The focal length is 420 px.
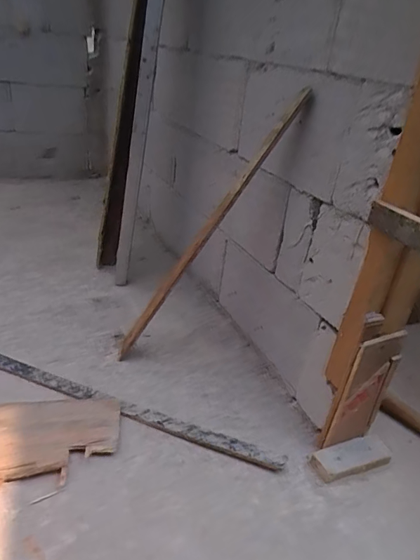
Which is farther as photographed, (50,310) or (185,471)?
(50,310)

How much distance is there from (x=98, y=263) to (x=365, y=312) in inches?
36.65

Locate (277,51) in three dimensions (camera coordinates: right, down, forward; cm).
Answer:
(13.0, -44.0, 80.3)

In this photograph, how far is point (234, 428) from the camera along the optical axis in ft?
2.730

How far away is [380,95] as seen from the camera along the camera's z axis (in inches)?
23.28

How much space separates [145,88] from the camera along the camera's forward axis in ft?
3.216

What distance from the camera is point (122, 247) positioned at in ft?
4.028

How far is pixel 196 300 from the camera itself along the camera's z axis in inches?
47.11

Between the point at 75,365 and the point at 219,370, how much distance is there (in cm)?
32.8

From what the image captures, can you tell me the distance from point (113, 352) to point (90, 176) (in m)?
1.390

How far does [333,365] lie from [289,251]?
0.798 ft

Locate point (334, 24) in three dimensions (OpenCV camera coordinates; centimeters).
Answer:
(19.5, -40.0, 65.3)

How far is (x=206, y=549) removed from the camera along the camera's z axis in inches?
24.77

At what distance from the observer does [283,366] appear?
0.916 meters

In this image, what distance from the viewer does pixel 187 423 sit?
80.3 centimetres

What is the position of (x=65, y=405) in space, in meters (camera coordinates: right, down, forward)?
(-0.279, 0.243, 0.810)

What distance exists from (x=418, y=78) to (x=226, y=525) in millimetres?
699

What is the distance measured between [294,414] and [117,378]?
38.6cm

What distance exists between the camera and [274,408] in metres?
0.889

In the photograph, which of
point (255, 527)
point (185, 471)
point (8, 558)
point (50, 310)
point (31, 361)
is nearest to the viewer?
point (8, 558)

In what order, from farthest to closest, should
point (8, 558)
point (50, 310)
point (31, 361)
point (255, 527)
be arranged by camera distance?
1. point (50, 310)
2. point (31, 361)
3. point (255, 527)
4. point (8, 558)

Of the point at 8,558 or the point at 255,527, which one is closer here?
the point at 8,558

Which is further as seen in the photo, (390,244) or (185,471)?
(185,471)
